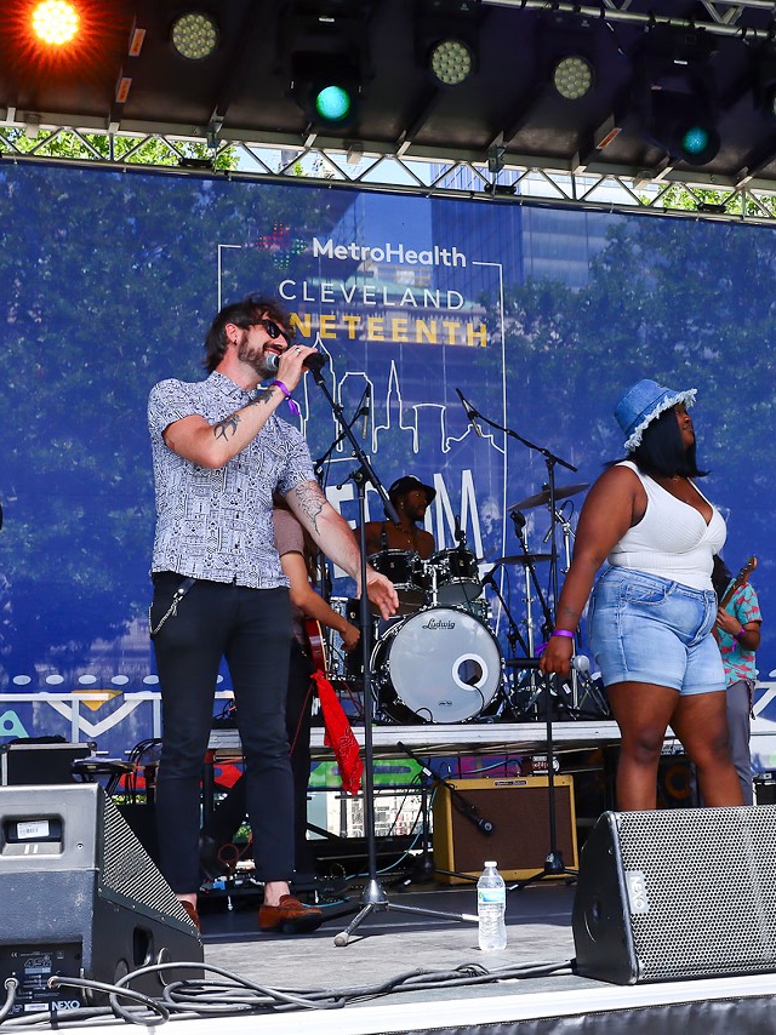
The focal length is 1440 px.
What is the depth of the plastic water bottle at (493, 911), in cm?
358.0
